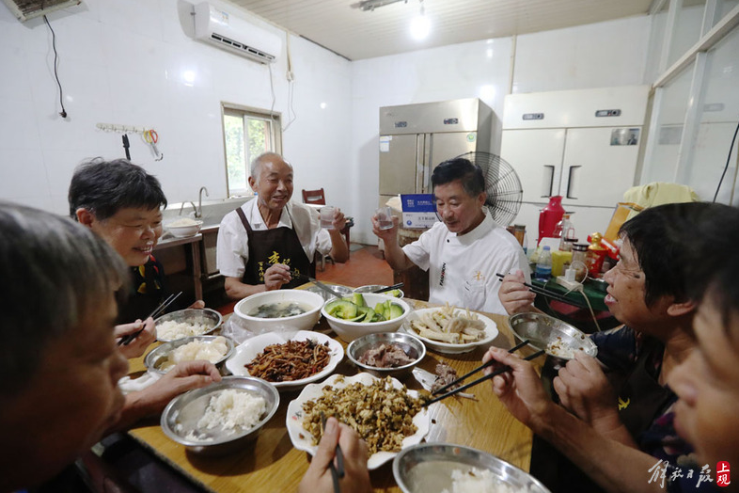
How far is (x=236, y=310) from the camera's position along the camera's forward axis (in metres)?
1.55

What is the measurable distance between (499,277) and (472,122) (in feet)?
15.4

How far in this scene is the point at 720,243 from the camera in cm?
49

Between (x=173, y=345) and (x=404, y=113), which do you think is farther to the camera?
(x=404, y=113)

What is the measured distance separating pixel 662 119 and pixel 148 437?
247 inches

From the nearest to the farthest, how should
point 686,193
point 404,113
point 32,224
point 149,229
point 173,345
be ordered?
point 32,224, point 173,345, point 149,229, point 686,193, point 404,113

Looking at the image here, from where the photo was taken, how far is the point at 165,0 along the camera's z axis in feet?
13.6

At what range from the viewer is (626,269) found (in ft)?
3.91

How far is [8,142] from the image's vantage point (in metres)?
3.14

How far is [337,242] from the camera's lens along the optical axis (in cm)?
266

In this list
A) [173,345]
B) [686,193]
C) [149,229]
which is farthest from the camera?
[686,193]

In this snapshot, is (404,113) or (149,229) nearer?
(149,229)

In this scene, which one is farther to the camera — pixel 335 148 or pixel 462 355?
pixel 335 148

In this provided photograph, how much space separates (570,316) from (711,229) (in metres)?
2.57

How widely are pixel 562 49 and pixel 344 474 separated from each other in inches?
283

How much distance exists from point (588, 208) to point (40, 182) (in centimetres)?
713

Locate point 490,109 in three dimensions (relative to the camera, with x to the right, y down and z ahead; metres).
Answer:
(2.29, -2.59, 6.31)

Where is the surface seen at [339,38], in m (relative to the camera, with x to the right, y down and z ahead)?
(-0.57, -4.00, 6.37)

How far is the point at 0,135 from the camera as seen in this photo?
3085mm

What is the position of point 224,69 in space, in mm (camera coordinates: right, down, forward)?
(-2192, -2672, 4992)

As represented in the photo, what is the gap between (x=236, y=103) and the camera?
527 cm

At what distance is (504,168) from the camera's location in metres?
2.74

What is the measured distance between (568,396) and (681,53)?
16.2 feet
